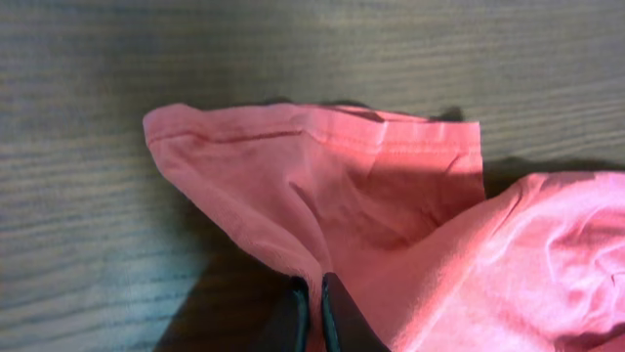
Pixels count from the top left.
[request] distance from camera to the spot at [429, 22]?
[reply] 19.5 cm
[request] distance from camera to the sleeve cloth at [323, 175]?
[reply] 17.0 cm
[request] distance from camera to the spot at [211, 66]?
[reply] 15.8 cm
